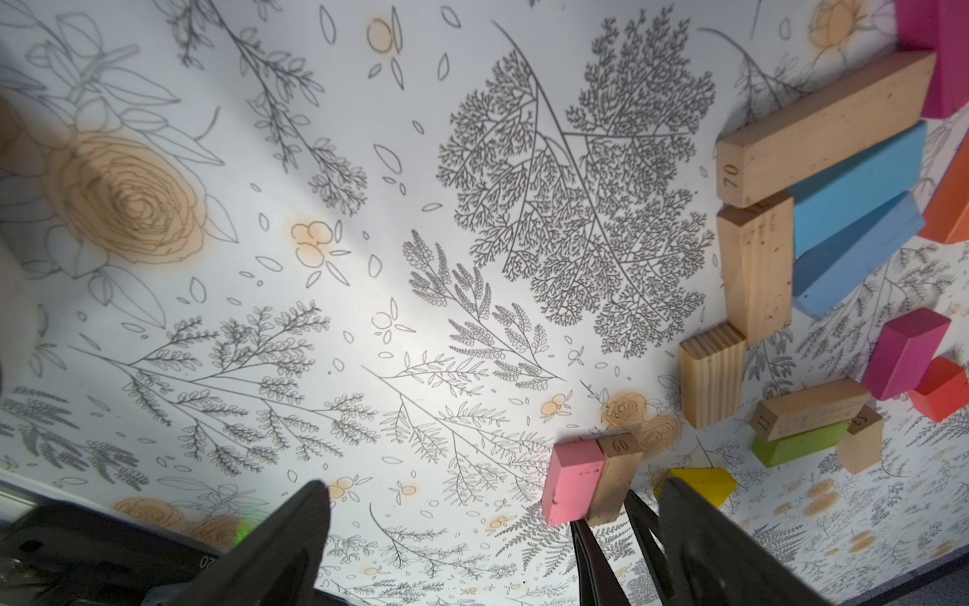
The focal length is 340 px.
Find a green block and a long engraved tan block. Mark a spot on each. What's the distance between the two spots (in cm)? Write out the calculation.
Green block: pixel (775, 453), depth ≈ 24.7 cm
Long engraved tan block: pixel (869, 106), depth ≈ 12.7 cm
Difference in the image plane ≈ 18.4 cm
Depth difference = 24.7 - 12.7 = 12.0 cm
Straight-line distance = sqrt(difference in the image plane^2 + depth difference^2) = sqrt(18.4^2 + 12.0^2) = 22.0 cm
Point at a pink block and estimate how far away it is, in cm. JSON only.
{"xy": [577, 463], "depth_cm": 20.3}
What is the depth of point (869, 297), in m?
0.21
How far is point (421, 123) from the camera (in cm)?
11.4
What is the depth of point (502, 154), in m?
0.12
